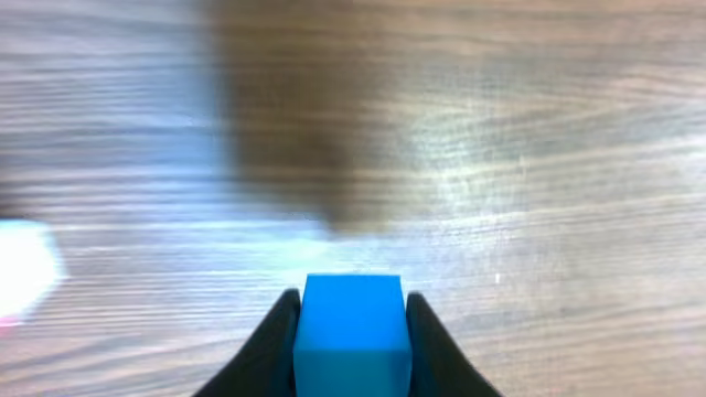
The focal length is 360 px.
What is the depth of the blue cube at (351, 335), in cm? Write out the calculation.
True span ≈ 2.4 cm
Endpoints: (297, 335), (407, 335)
Span in the image = 407 - 297 = 110 px
Distance = focal length * true span / span in the image = 360 * 2.4 / 110 = 7.9 cm
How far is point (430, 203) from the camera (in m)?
0.13
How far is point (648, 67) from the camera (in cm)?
11.6
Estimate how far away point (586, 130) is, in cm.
12.4
